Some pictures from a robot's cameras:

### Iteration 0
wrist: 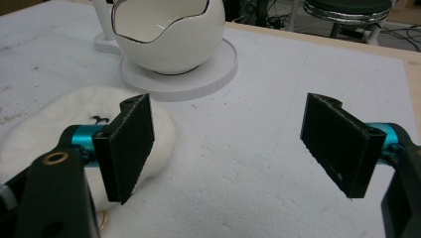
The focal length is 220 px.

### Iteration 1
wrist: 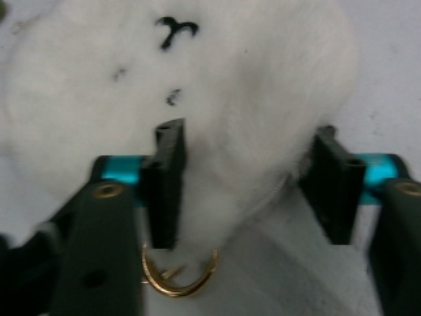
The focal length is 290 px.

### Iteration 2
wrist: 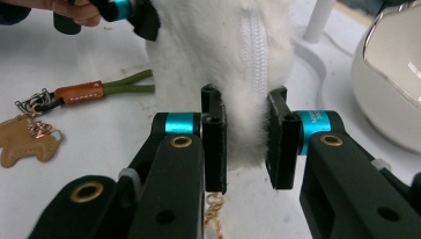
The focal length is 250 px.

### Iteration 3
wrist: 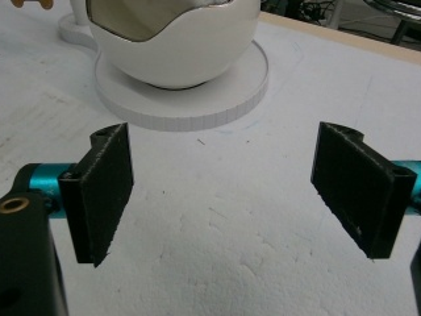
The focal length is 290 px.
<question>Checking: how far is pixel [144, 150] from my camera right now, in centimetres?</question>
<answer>21.6 cm.</answer>
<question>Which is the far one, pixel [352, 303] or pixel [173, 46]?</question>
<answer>Pixel [173, 46].</answer>
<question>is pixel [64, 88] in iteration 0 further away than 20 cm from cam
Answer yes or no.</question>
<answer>Yes.</answer>
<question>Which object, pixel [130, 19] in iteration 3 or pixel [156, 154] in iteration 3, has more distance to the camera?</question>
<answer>Pixel [130, 19] in iteration 3.</answer>
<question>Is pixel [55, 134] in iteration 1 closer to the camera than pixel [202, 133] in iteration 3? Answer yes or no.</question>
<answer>Yes.</answer>
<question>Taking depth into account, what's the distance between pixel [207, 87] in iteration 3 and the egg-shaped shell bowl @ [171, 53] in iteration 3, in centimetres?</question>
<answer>6.4 cm.</answer>
